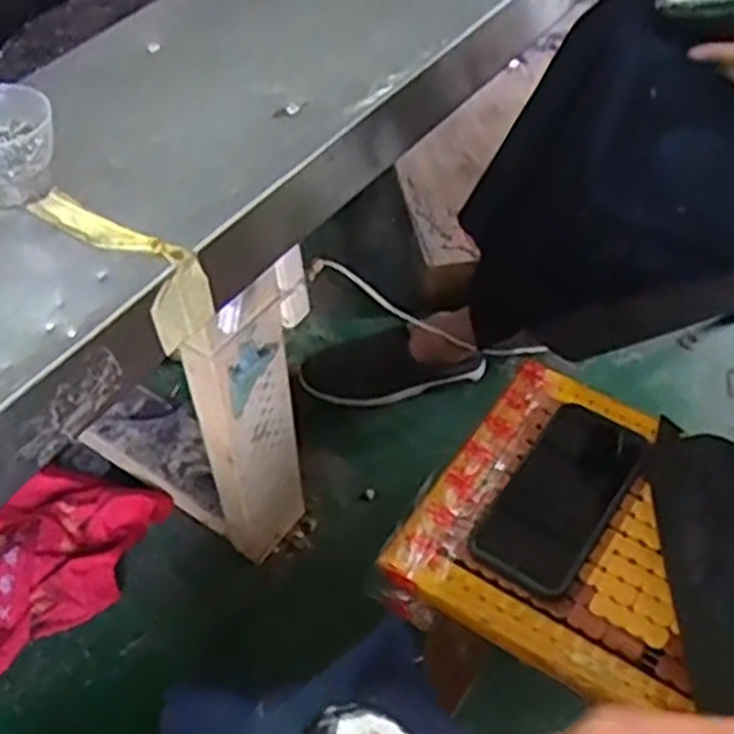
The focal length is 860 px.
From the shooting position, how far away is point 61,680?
1.05 meters

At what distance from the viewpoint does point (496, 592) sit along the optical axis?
2.051ft

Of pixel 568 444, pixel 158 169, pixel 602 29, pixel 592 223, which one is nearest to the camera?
pixel 158 169

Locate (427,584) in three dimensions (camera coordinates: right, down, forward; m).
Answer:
(0.045, 0.160, 0.631)

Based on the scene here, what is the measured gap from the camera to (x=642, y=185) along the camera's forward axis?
86.4cm

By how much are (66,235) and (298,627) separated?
780 millimetres

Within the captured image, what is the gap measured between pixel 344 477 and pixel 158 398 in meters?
0.28

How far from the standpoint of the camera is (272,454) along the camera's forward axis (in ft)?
3.27

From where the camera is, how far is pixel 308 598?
1.17 meters

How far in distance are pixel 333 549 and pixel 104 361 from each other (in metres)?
0.77

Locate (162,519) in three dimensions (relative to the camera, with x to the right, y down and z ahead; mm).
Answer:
(-274, 206, 1152)

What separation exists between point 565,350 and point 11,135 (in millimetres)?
761

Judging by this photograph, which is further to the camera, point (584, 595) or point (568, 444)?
point (568, 444)

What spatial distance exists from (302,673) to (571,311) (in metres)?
0.59

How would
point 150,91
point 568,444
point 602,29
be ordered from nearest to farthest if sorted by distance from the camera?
point 150,91
point 602,29
point 568,444

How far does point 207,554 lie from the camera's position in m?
1.16

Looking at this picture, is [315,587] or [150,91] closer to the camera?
[150,91]

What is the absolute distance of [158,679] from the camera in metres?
1.07

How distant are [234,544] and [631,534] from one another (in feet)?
1.94

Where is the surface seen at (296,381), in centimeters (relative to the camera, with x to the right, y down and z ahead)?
(-10.9, 2.4, 134.2)

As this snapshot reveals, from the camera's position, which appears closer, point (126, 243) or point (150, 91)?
point (126, 243)

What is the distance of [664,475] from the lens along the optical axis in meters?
0.67

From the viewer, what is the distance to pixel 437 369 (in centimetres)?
130.4
